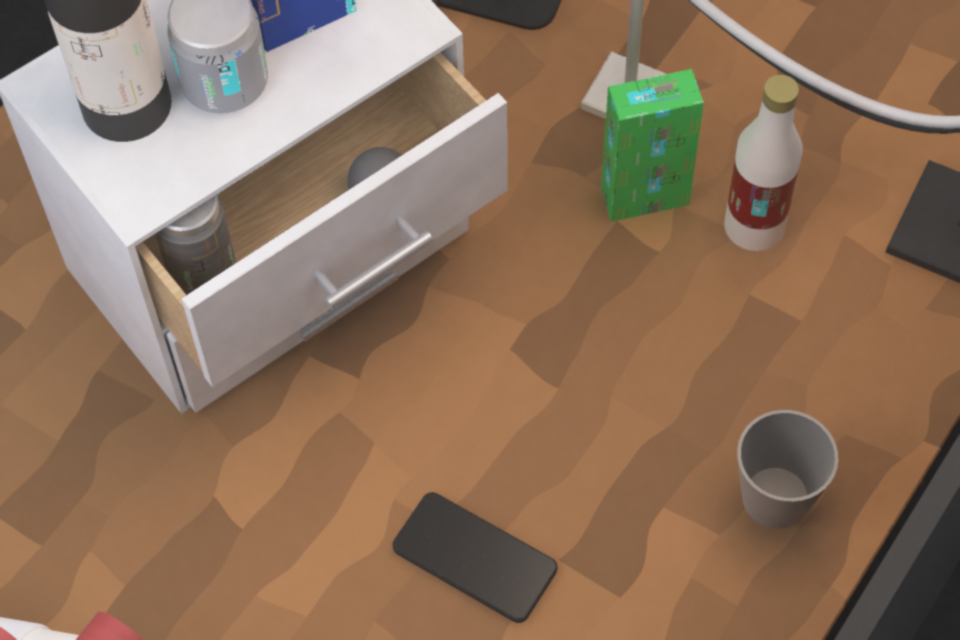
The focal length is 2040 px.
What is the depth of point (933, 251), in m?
1.977
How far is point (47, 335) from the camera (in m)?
1.965
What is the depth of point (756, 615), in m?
1.817
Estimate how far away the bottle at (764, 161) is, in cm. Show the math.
Real size ≈ 5.9 cm
Opposite edges: (735, 156), (798, 168)
Apparent size = √((798 - 735)² + (168 - 156)²) = 64 px
Depth = focal length × real size / apparent size = 2040 × 5.9 / 64 = 188.1 cm
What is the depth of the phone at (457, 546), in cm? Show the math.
Real size ≈ 14.0 cm
Opposite edges: (408, 518), (541, 594)
Apparent size = √((541 - 408)² + (594 - 518)²) = 153 px
Depth = focal length × real size / apparent size = 2040 × 14.0 / 153 = 186.7 cm
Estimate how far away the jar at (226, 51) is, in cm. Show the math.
Real size ≈ 7.2 cm
Opposite edges: (174, 61), (262, 45)
Apparent size = √((262 - 174)² + (61 - 45)²) = 89 px
Depth = focal length × real size / apparent size = 2040 × 7.2 / 89 = 165.0 cm
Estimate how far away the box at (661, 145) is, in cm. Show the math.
Real size ≈ 8.8 cm
Opposite edges: (604, 142), (696, 148)
Apparent size = √((696 - 604)² + (148 - 142)²) = 92 px
Depth = focal length × real size / apparent size = 2040 × 8.8 / 92 = 195.1 cm
